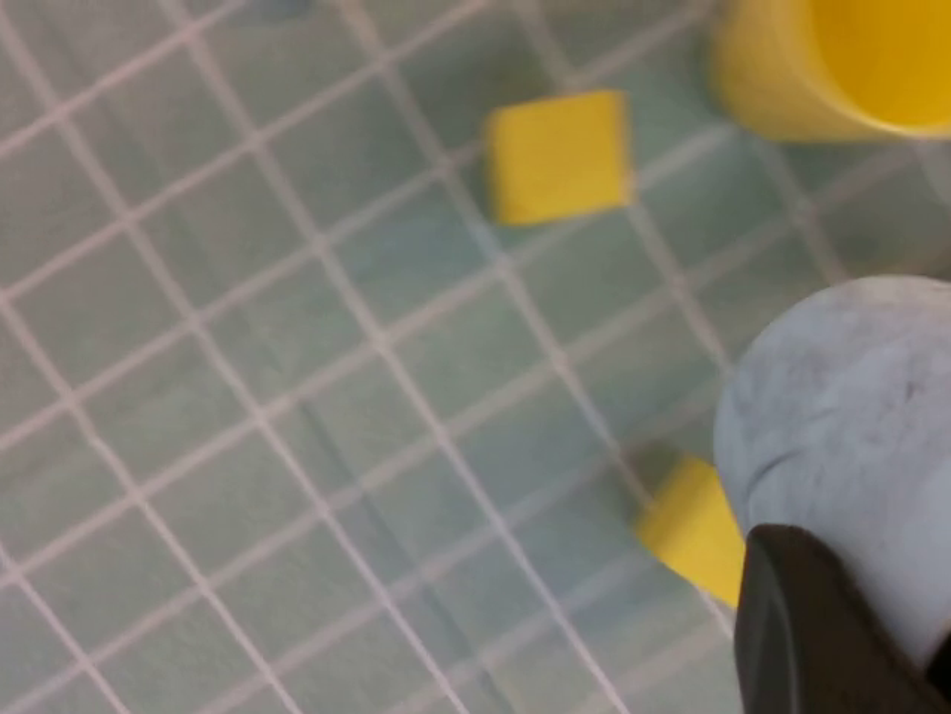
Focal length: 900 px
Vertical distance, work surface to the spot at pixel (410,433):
0 inches
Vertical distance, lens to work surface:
12 inches
